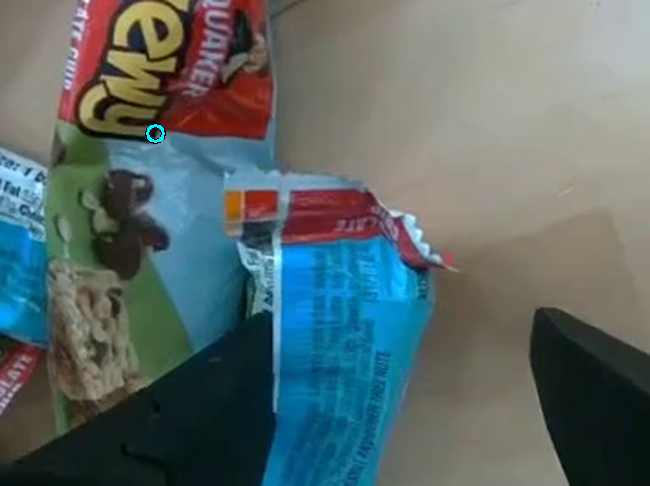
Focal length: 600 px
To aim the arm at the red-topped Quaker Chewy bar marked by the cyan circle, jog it 4.2 cm to the left and 3.9 cm up.
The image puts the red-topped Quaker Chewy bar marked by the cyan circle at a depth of 9.2 cm.
